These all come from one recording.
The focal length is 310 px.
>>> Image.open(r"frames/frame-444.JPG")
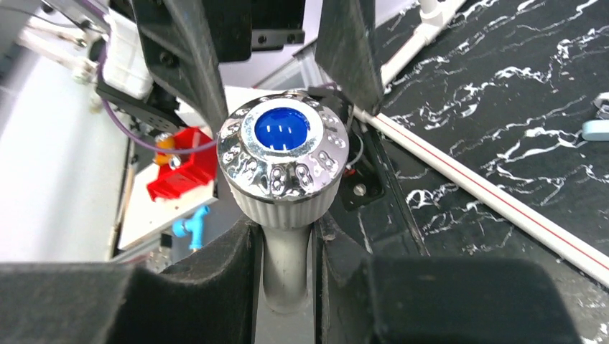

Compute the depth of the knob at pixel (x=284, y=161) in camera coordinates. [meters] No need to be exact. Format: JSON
{"answer_m": 0.08}

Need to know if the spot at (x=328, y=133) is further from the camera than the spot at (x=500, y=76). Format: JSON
{"answer": false}

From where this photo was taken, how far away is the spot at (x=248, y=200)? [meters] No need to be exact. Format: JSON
{"answer_m": 0.09}

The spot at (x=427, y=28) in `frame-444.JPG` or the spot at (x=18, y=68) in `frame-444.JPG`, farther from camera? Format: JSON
{"answer": "spot at (x=18, y=68) in `frame-444.JPG`"}

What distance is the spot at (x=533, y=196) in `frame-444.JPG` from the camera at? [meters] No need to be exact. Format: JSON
{"answer_m": 0.37}

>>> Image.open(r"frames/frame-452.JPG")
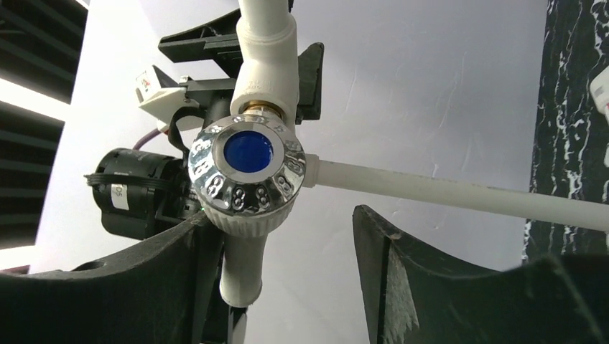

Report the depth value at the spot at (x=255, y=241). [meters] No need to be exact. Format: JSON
{"answer_m": 0.14}

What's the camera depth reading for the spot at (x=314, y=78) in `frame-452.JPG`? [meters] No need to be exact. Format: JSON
{"answer_m": 0.30}

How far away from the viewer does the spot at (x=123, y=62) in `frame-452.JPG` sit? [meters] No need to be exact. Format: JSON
{"answer_m": 0.67}

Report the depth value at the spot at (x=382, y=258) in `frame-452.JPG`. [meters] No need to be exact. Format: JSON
{"answer_m": 0.10}

